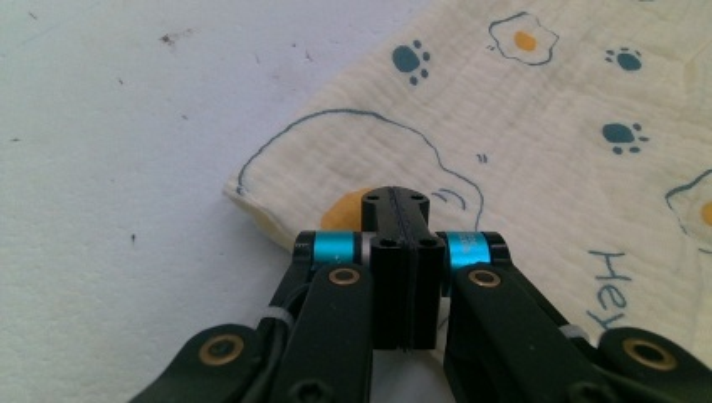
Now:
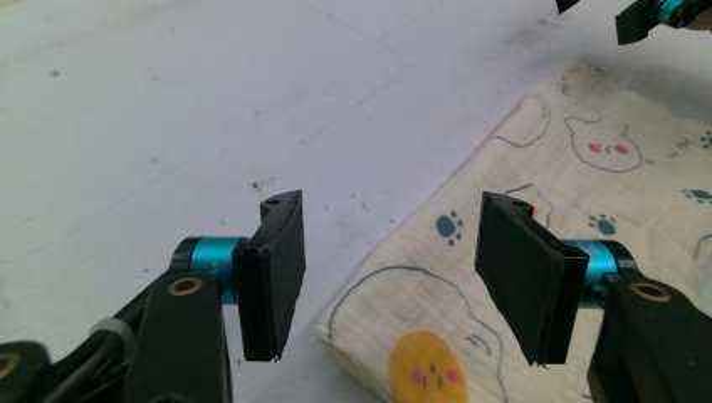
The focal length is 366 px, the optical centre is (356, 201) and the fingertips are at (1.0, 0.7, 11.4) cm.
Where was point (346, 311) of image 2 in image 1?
[265, 163]
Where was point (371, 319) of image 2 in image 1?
[300, 175]
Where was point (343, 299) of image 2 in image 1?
[262, 150]
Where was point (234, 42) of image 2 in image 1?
out of view
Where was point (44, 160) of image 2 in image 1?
out of view
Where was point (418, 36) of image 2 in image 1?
out of view
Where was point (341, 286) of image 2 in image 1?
[268, 143]
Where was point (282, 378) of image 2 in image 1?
[190, 253]
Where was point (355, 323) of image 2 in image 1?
[275, 176]
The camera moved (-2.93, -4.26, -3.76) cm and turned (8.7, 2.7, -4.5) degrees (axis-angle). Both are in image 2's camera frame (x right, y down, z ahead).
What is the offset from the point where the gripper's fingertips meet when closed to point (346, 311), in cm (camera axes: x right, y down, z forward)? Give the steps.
Match in image 1: (265, 163)
Lens distortion: small
Without the rotation = (265, 163) rotated by (-8.7, -2.7, 4.5) degrees = (248, 211)
Disparity in y = 211 - 311 = -100 px
Pixels from centre = 211 - 201 = 10 px
Depth = (focal length × move down - pixels from centre × move ahead) / disparity = (366 × (-4.26) - 10 × (-3.76)) / (-100) = (-1559.16 - (-37.6)) / (-100) = -1521.56 / (-100) = 15.2 cm
Right of the camera = (x - centre x) × depth / focal length = (346 - 356) × 15.2 / 366 = -0.4 cm
Down from the camera = (y - centre y) × depth / focal length = (311 - 201) × 15.2 / 366 = 4.6 cm
Offset = (right, down, depth) - fingertips = (-0.4, 4.6, 15.2) - (1.0, 0.7, 11.4) = (-1.4, 3.9, 3.8) cm
Between the fingers? no
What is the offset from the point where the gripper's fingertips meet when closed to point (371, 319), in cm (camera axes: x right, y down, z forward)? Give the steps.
Match in image 1: (300, 175)
Lens distortion: small
Without the rotation = (300, 175) rotated by (-8.7, -2.7, 4.5) degrees = (282, 226)
Disparity in y = 226 - 319 = -93 px
Pixels from centre = 226 - 201 = 25 px
Depth = (focal length × move down - pixels from centre × move ahead) / disparity = (366 × (-4.26) - 25 × (-3.76)) / (-93) = (-1559.16 - (-94)) / (-93) = -1465.16 / (-93) = 15.8 cm
Right of the camera = (x - centre x) × depth / focal length = (371 - 356) × 15.8 / 366 = 0.6 cm
Down from the camera = (y - centre y) × depth / focal length = (319 - 201) × 15.8 / 366 = 5.1 cm
Offset = (right, down, depth) - fingertips = (0.6, 5.1, 15.8) - (1.0, 0.7, 11.4) = (-0.4, 4.4, 4.4) cm
Between the fingers? no
